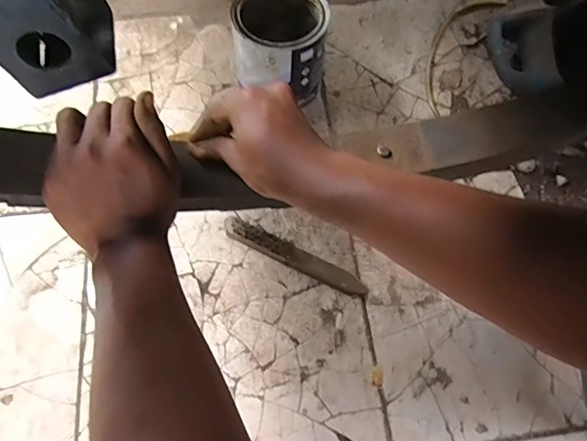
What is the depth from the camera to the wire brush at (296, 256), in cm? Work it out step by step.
Opposite edges: (225, 222), (367, 293)
True span parallel to the image plane ≈ 23.8 cm
Apparent span = √((367 − 225)² + (293 − 222)²) = 159 px
Focal length ≈ 460 px
Depth = focal length × true span ÷ apparent span = 460 × 23.8 ÷ 159 = 68.9 cm
